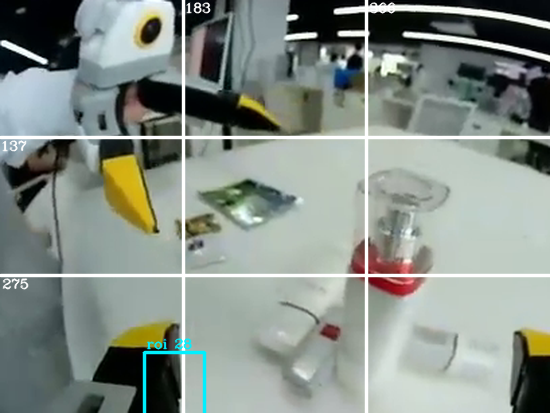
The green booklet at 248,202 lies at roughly 18.9 in from the camera.
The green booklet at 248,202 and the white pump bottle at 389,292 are 14.6 in apart.
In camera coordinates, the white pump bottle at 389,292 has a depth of 4.9 in.
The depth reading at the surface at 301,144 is 32.2 in.
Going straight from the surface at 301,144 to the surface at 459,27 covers 177.7 in.
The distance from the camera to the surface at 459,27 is 125.2 in.
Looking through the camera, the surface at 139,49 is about 7.0 in away.
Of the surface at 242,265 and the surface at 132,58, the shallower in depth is the surface at 132,58.
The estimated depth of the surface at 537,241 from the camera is 12.8 in.
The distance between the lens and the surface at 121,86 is 7.4 in.
